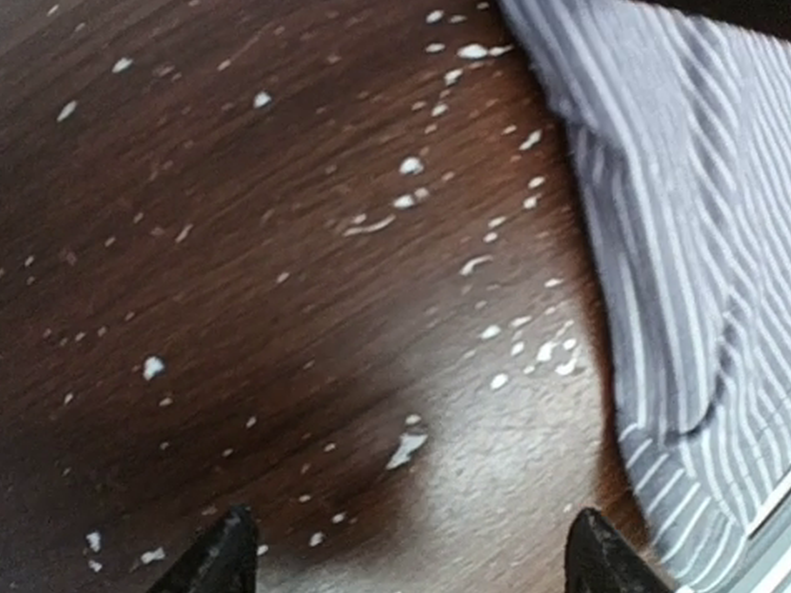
Which direction and how far sideways to align the fingertips with the striped cloth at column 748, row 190? 11.0 cm right.
How much approach distance remains between the fingertips and the striped cloth? Roughly 9.1 cm.
Find the gripper-frame vertical offset from the pointing axis to the striped cloth. 3.9 cm up.
